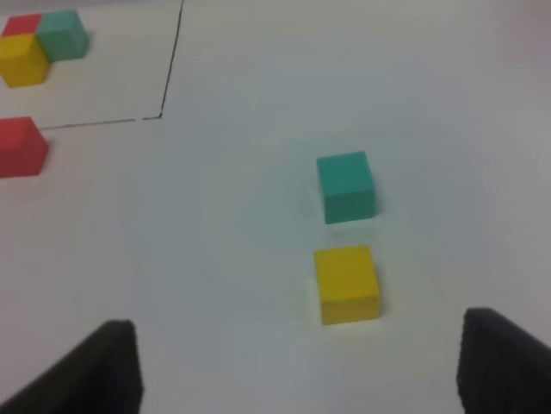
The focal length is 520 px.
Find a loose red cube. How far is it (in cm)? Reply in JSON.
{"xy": [21, 147], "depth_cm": 44.1}
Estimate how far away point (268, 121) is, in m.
0.480
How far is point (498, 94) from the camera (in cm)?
47.1
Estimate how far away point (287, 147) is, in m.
0.458
